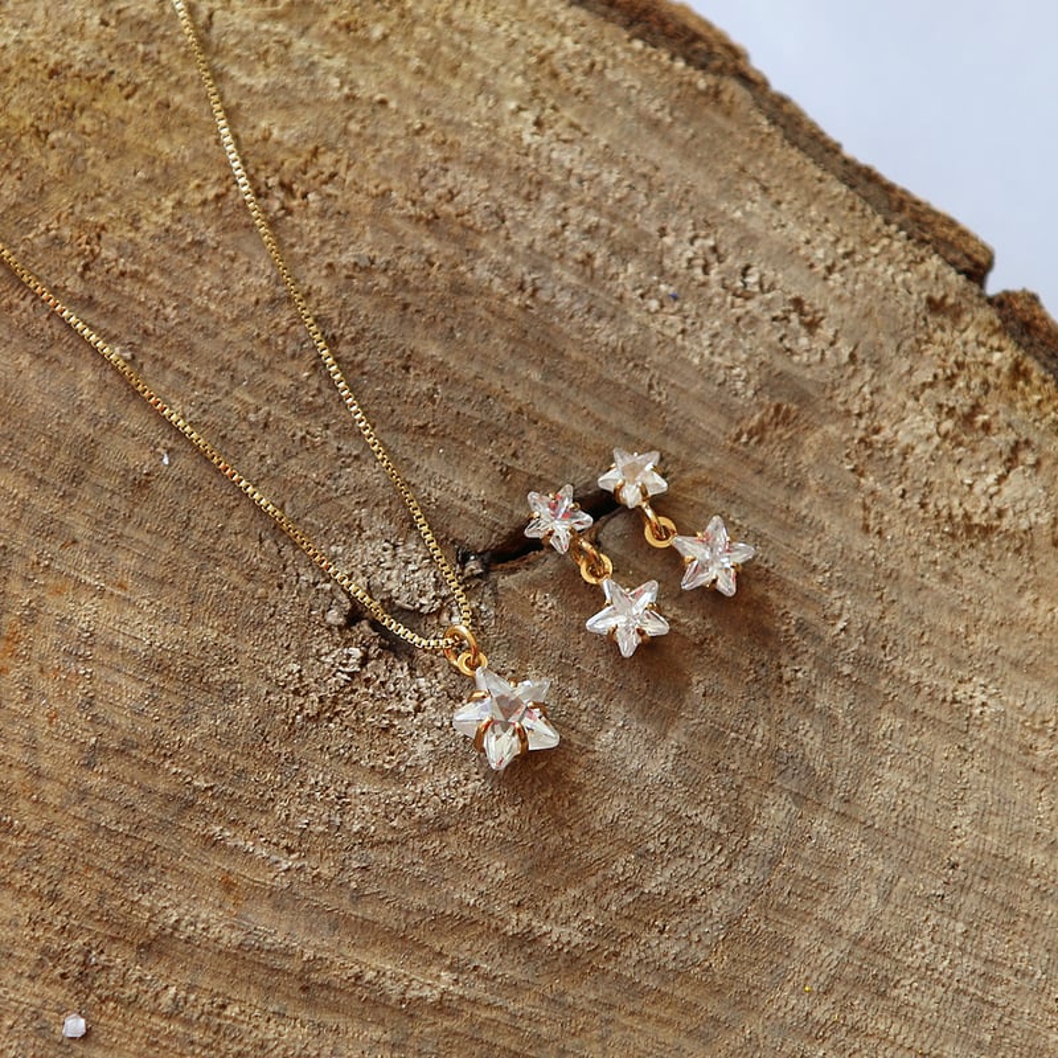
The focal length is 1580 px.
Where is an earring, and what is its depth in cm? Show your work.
Position in the image: (598, 570)
Edge pixels: (537, 492), (647, 640)
Apparent size = √((647 - 537)² + (640 - 492)²) = 184 px
Actual size ≈ 1.7 cm
Depth = focal length × actual size / apparent size = 1580 × 1.7 / 184 = 14.6 cm
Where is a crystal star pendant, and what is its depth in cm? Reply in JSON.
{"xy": [505, 718], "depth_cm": 13.8}
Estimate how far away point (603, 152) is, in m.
0.149
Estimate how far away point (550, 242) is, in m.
0.147
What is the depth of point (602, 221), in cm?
14.9
